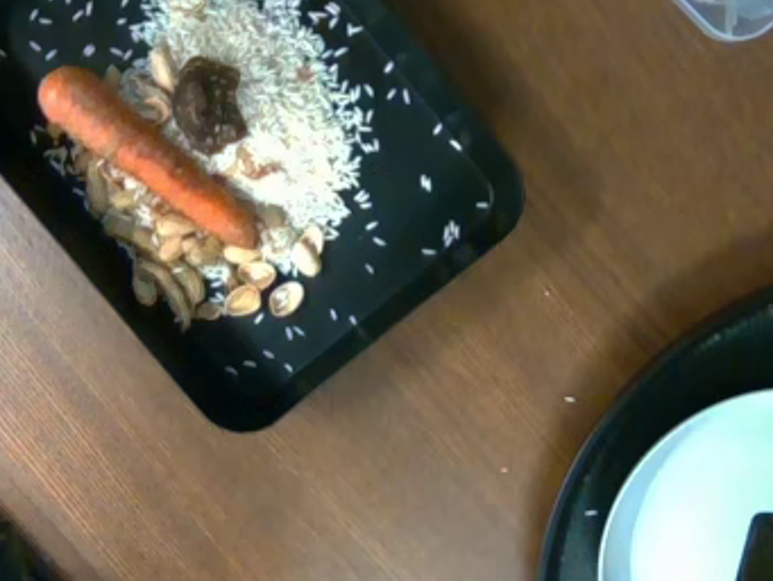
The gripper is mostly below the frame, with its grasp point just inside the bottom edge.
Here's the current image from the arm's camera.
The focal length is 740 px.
Input: I need to center on the black tray at (x=243, y=366). Shift left or right?
Output: Left.
Input: Tell me how much farther the gripper must advance to line up with the black tray at (x=243, y=366).
Output: Approx. 25.8 cm.
